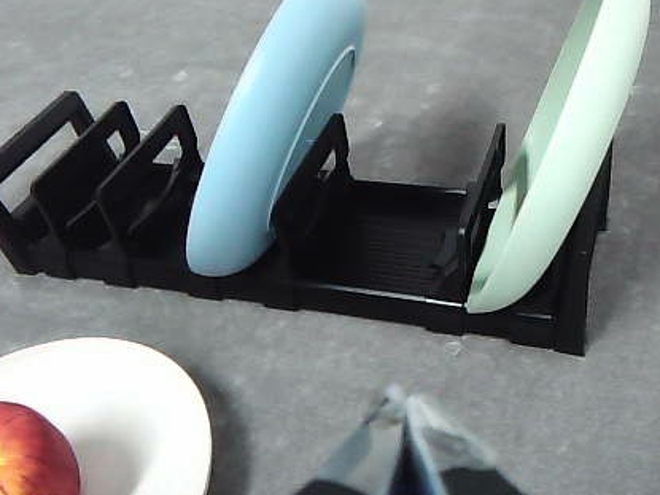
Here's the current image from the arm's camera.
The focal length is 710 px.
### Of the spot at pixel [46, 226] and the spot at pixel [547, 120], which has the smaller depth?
The spot at pixel [547, 120]

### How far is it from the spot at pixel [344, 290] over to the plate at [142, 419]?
Around 13.3 cm

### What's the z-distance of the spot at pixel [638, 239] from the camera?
Around 43.8 cm

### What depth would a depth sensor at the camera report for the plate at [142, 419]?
Around 40.3 cm

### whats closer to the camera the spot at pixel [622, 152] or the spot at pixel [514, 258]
The spot at pixel [514, 258]

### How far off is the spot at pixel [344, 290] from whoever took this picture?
Around 43.2 cm

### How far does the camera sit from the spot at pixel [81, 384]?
Around 42.8 cm

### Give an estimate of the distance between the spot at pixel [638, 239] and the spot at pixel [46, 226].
Around 39.9 cm

